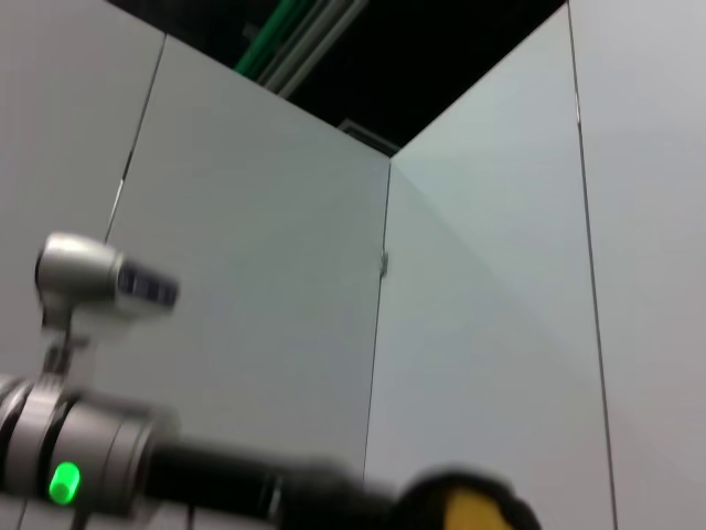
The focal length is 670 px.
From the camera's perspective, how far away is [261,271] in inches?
34.95

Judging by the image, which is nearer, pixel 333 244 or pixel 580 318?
pixel 580 318

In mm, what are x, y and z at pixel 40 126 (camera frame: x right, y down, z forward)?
(-362, -159, 763)

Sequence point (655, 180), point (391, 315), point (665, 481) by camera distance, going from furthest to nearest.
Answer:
point (391, 315) > point (655, 180) > point (665, 481)

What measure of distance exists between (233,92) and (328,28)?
46.59 inches

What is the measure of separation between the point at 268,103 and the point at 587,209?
1.639 ft

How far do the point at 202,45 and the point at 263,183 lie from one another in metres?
1.847

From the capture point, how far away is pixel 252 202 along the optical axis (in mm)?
910

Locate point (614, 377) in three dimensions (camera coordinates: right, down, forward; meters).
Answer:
(0.230, 0.100, 0.608)

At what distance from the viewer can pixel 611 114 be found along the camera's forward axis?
699 mm

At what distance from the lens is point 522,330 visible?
29.08 inches

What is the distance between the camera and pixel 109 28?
85.0 cm

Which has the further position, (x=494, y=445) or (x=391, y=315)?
(x=391, y=315)

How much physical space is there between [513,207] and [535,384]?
0.734 ft

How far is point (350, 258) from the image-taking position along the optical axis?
3.245 ft

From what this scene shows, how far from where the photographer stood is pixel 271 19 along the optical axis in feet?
6.989

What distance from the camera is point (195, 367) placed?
0.791 meters

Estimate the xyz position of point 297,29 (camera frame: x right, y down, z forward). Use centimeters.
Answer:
(-19.9, -74.8, 211.7)

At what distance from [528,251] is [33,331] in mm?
541

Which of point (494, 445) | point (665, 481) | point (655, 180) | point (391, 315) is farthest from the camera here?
point (391, 315)

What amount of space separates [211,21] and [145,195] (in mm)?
1944

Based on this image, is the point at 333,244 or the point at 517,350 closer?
the point at 517,350

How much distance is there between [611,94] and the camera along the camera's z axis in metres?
0.707
